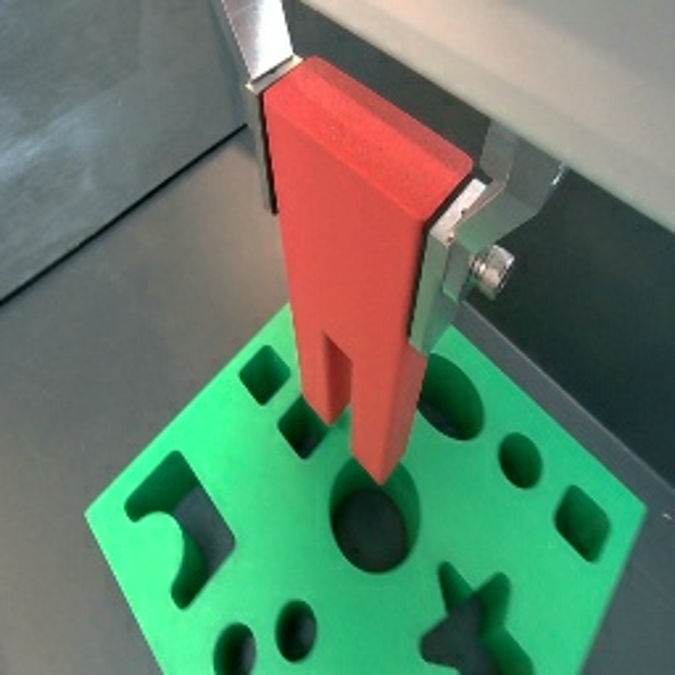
### Which is more close to camera, pixel (51, 309) or pixel (631, 497)?
Pixel (631, 497).

### i need the depth for pixel (151, 381)
[inches] Roughly is fine.
13 in.

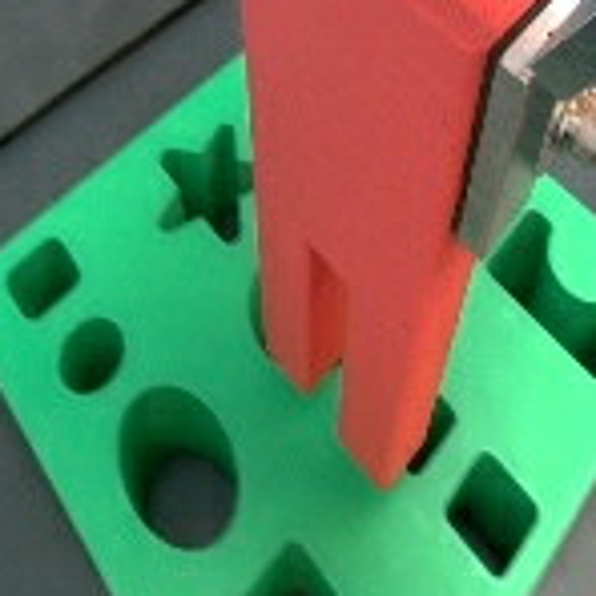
### Which is more close to camera, pixel (142, 114) or pixel (239, 340)?
Pixel (239, 340).

### i need the depth for pixel (404, 106)
[inches] Roughly is fine.
5 in.

